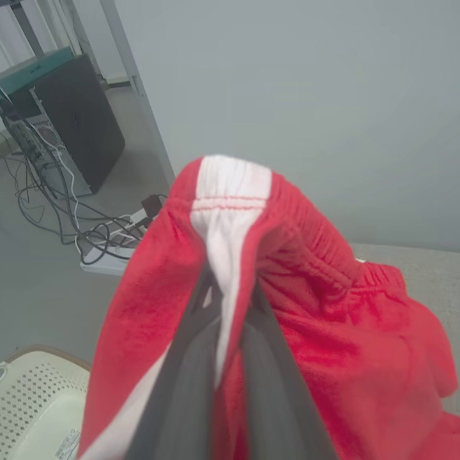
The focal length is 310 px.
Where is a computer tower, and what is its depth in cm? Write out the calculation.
Location: (61, 103)
Edge pixels: (39, 78), (100, 186)
Apparent size = sqrt((100 - 39)**2 + (186 - 78)**2) = 124 px
True size ~ 45.1 cm
Depth = focal length * true size / apparent size = 310 * 45.1 / 124 = 112.8 cm
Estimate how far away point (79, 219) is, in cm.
119.1
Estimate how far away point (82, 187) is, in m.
1.293
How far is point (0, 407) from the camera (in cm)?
56.9
